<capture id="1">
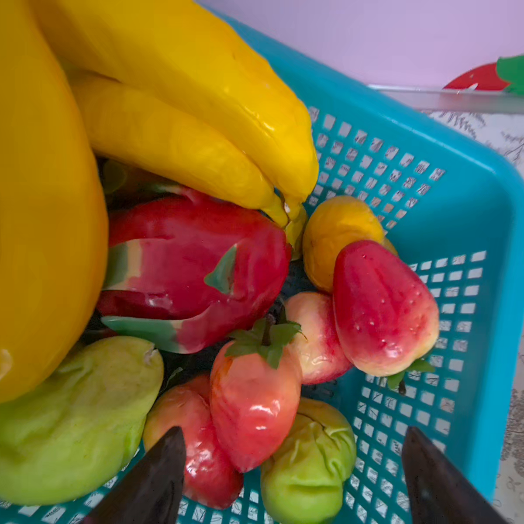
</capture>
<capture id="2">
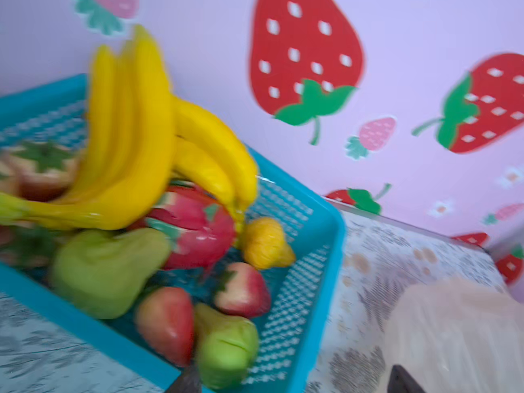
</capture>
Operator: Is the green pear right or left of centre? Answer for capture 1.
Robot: Left
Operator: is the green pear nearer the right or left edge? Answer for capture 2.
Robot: Left
